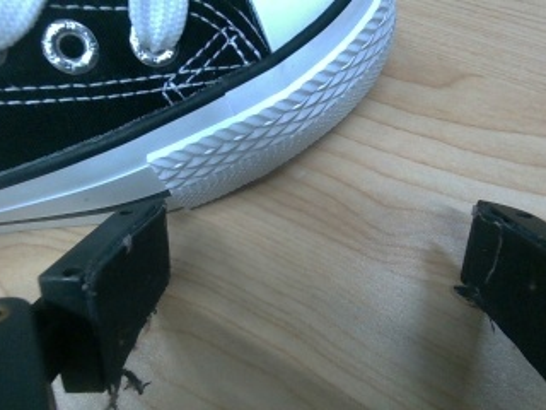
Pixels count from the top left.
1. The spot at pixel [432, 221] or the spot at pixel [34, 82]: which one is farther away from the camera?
spot at pixel [432, 221]
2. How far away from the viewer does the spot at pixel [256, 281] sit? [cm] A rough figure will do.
10
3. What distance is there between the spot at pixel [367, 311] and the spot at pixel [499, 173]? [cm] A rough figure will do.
6
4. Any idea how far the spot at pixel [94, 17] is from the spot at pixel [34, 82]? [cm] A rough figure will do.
2
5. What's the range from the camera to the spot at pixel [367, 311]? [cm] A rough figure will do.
10
